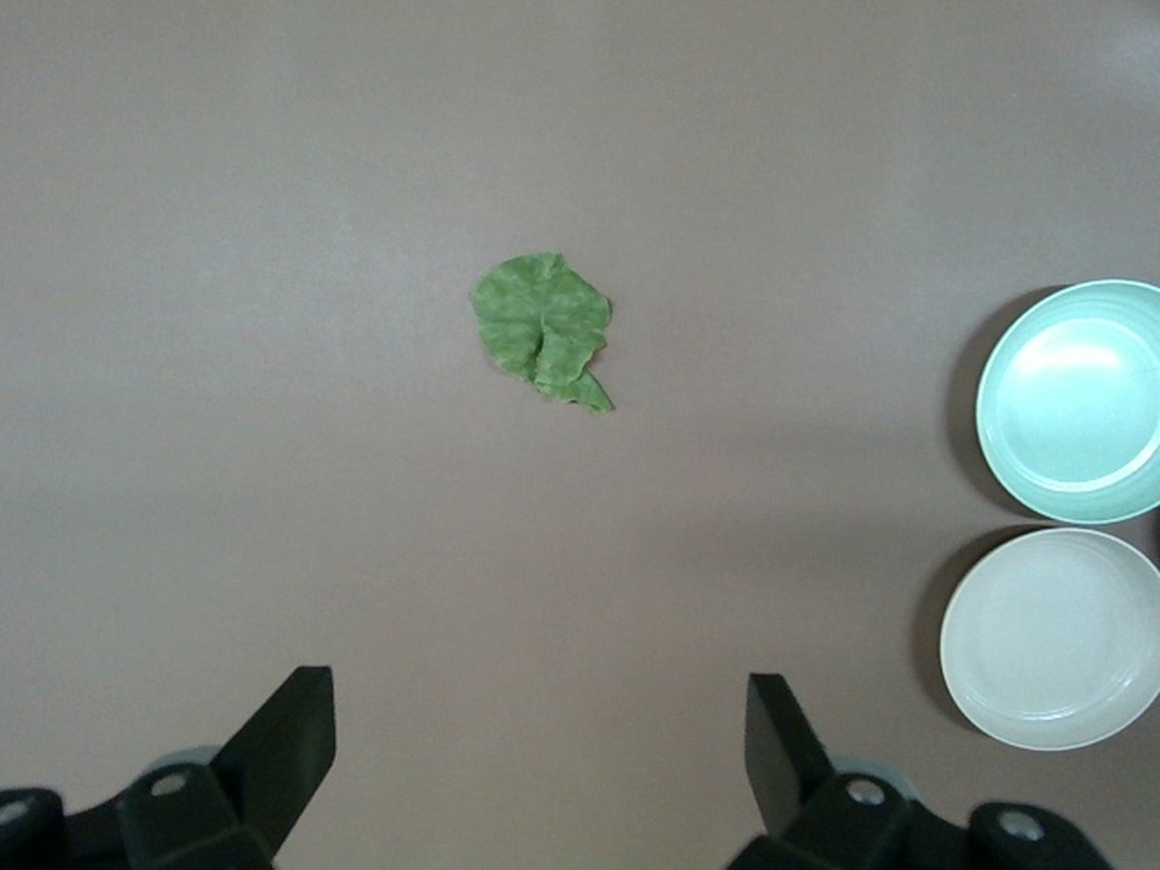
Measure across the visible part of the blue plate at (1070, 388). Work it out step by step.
Actual size ≈ 18.9 cm
Opposite edges: (1068, 289), (1068, 521)
Size in pixels = 521 - 289 = 232 px
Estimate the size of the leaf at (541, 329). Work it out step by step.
Actual size ≈ 11.4 cm
Opposite edges: (540, 254), (543, 392)
Size in pixels = √((543 - 540)² + (392 - 254)²) = 138 px
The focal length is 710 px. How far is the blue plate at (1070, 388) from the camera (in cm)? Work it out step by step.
Depth = focal length · actual size / size in pixels = 710 · 18.9 / 232 = 57.8 cm
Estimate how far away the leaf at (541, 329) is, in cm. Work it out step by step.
Depth = focal length · actual size / size in pixels = 710 · 11.4 / 138 = 58.7 cm
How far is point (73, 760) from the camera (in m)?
0.646
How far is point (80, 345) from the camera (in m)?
0.597
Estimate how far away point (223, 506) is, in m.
0.613
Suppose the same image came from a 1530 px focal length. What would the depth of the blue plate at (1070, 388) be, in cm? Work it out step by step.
Depth = focal length · actual size / size in pixels = 1530 · 18.9 / 232 = 124.6 cm
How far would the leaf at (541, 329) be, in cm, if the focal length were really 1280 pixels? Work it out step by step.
Depth = focal length · actual size / size in pixels = 1280 · 11.4 / 138 = 105.7 cm
